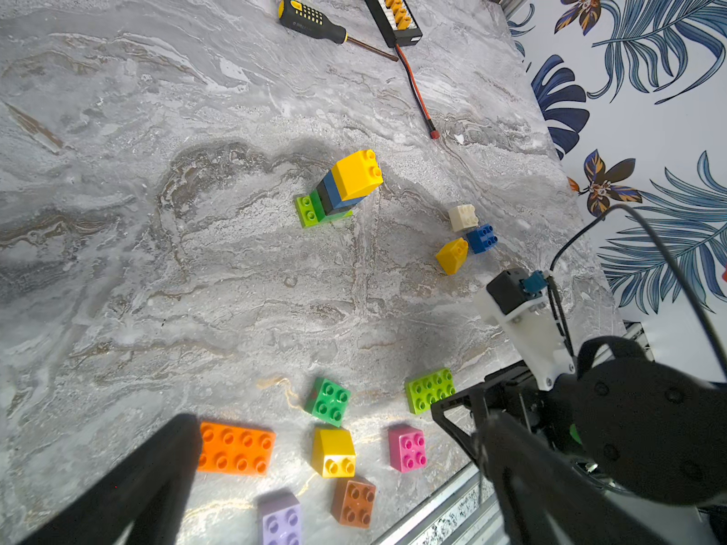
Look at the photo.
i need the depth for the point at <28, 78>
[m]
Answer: 0.229 m
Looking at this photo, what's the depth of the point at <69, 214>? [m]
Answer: 0.229 m
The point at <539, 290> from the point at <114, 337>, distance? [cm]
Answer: 36.5 cm
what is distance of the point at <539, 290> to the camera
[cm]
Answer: 29.3 cm
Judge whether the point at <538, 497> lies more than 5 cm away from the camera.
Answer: Yes
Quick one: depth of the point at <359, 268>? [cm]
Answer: 35.8 cm
